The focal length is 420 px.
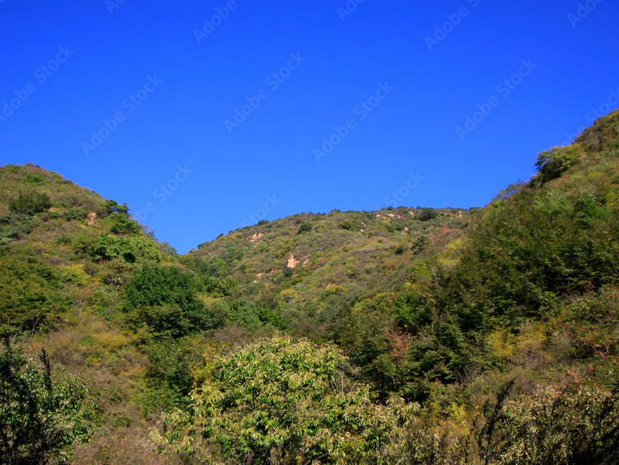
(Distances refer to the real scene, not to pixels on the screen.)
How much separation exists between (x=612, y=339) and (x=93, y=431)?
17.3m

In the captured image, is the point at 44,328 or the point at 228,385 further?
the point at 44,328

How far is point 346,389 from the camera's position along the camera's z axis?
16.5 m

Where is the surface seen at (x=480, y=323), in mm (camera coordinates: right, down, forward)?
(8044, 4291, 19666)

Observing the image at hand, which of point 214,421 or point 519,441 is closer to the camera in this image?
point 519,441

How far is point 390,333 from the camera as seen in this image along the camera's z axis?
71.6 feet

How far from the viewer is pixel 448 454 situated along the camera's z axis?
26.9 feet

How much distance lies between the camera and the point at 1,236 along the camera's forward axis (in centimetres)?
2928

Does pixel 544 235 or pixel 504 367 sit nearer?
pixel 504 367

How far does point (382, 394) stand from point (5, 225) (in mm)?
31198

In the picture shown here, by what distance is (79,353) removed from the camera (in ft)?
70.4

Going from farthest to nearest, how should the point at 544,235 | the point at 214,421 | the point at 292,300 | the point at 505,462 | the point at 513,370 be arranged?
the point at 292,300 > the point at 544,235 > the point at 513,370 > the point at 214,421 > the point at 505,462

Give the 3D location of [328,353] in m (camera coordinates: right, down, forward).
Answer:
(0.54, 3.34, 11.47)

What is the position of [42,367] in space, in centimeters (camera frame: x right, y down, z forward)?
(-798, 401, 1235)

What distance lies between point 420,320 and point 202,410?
14840 mm

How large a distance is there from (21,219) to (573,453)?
3929 centimetres

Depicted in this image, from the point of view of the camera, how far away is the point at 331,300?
1794 inches

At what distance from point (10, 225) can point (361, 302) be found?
28379 millimetres

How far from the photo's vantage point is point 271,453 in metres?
9.53

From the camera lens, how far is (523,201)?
90.2ft

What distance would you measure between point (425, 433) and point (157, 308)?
22.1m

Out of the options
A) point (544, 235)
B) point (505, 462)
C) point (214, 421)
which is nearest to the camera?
point (505, 462)

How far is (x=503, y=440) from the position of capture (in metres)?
7.82
